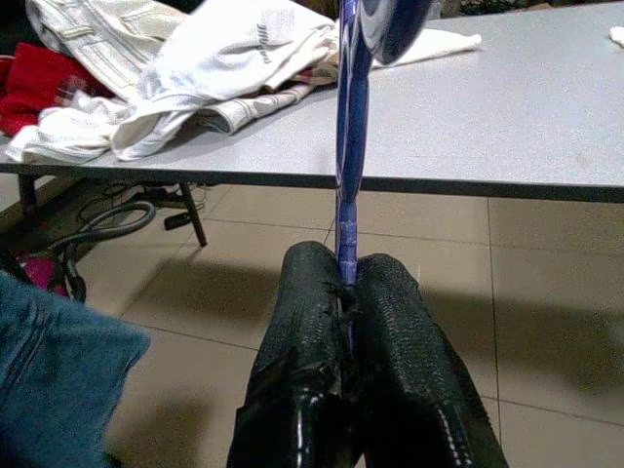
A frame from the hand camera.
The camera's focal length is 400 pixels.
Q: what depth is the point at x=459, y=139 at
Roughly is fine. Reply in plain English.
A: The point at x=459, y=139 is at a depth of 37 centimeters.
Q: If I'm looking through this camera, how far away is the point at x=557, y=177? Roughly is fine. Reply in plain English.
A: The point at x=557, y=177 is at a depth of 29 centimeters.
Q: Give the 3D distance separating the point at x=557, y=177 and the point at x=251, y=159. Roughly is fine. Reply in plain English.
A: The real-world distance between the point at x=557, y=177 and the point at x=251, y=159 is approximately 27 centimeters.
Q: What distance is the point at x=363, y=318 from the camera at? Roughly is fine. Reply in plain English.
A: In camera coordinates, the point at x=363, y=318 has a depth of 7 centimeters.
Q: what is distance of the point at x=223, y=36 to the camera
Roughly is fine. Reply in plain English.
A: The point at x=223, y=36 sits 45 centimeters from the camera.
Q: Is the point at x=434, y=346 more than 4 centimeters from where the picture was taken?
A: Yes.
